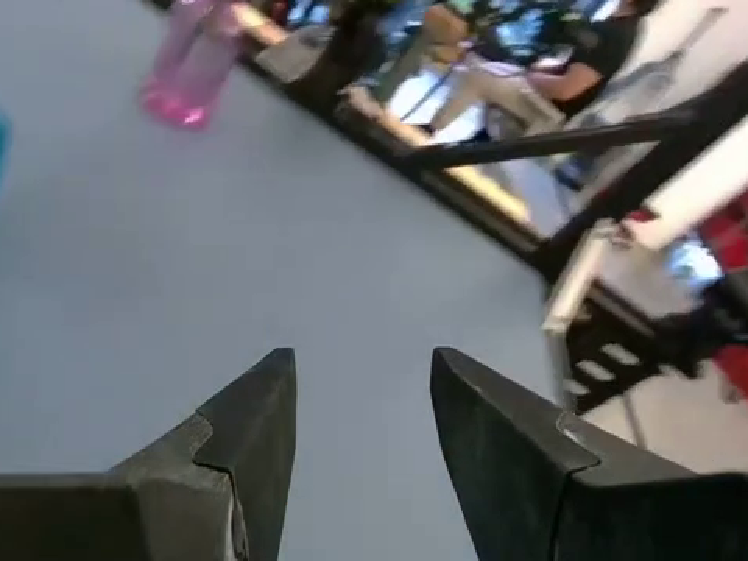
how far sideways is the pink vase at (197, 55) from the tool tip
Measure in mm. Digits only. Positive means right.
-113
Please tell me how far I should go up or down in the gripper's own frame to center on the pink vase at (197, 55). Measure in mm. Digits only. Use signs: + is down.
-93
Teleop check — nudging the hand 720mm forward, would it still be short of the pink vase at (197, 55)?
no
